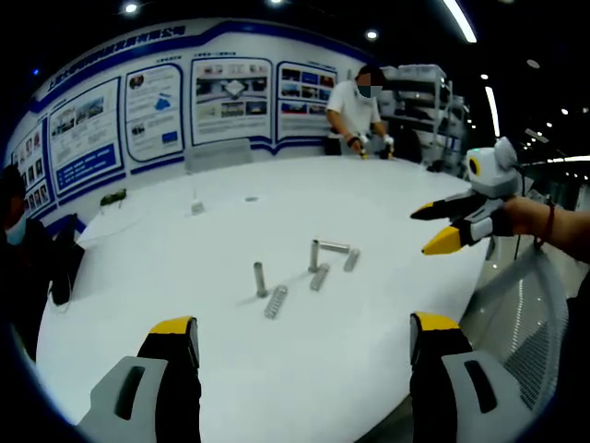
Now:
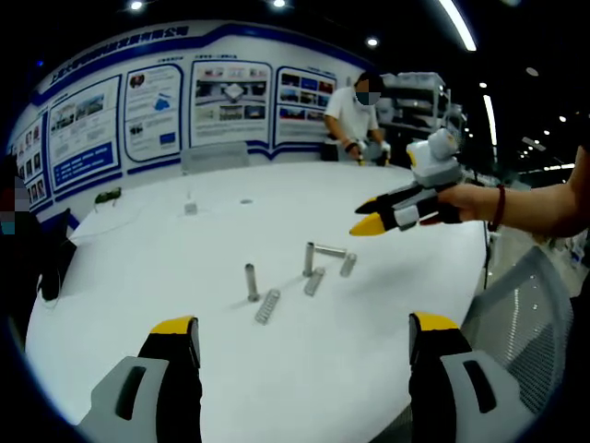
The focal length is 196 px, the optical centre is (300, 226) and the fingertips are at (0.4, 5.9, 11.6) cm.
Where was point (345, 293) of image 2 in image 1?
[349, 287]
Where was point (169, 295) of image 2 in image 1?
[177, 295]
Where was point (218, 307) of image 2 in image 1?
[226, 304]
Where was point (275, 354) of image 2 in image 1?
[283, 348]
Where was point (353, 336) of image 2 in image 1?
[357, 329]
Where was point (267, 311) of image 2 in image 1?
[275, 306]
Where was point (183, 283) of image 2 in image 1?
[192, 282]
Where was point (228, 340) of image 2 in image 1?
[238, 335]
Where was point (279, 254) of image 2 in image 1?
[285, 251]
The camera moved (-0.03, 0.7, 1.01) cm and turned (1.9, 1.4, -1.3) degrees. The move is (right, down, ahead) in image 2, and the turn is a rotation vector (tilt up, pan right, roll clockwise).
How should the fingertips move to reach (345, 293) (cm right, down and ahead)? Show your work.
In image 1: (349, 287)
Lens distortion: small
With the camera's turn undone = (349, 287) rotated by (-1.9, -1.4, 1.3) degrees = (343, 295)
Parallax in x = 343 - 345 = -2 px, too small to triangulate
Depth by eye ≈ 27.3 cm
Right of the camera ≈ 6.7 cm
Down from the camera ≈ 9.9 cm
From the fingertips = (right, down, depth) - fingertips = (6.7, 9.9, 27.3) - (0.4, 5.9, 11.6) = (6.3, 4.0, 15.7) cm
Between the fingers? no
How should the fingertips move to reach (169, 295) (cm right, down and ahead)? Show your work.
In image 1: (177, 295)
Lens distortion: too large to triangulate
Depth by eye ≈ 23.5 cm
Right of the camera ≈ -19.9 cm
Down from the camera ≈ 10.6 cm
From the fingertips = (right, down, depth) - fingertips = (-19.9, 10.6, 23.5) - (0.4, 5.9, 11.6) = (-20.3, 4.7, 11.9) cm
Between the fingers? no
